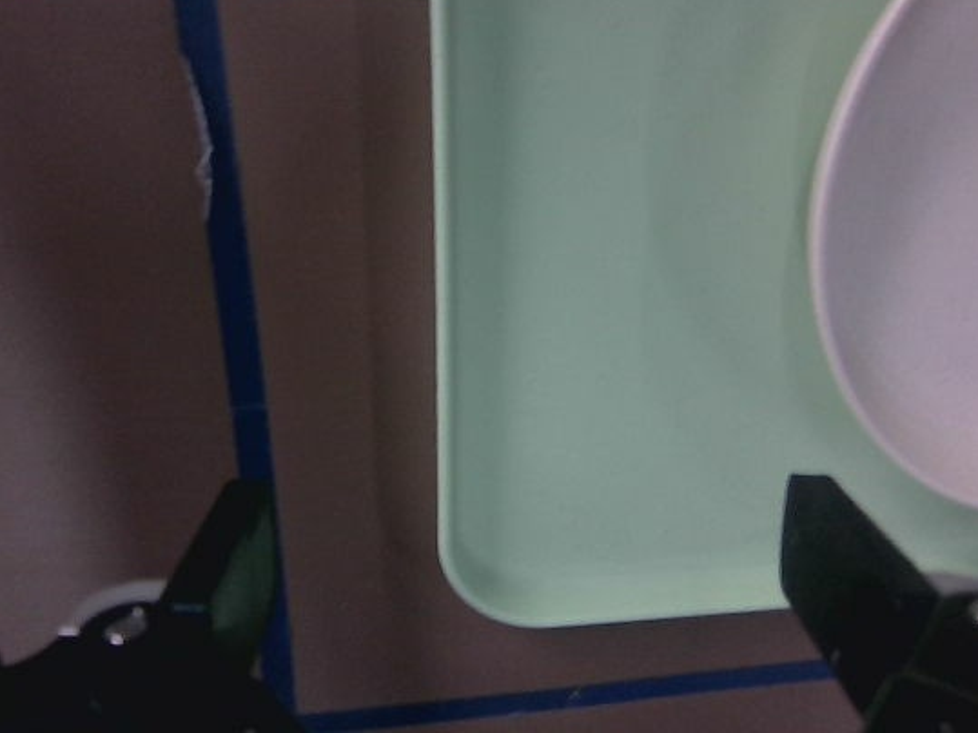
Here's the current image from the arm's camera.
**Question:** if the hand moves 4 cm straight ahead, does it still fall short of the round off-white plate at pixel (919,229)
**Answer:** Yes.

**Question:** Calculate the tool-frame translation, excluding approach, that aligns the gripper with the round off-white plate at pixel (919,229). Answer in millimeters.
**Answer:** Right: 117 mm, up: 39 mm.

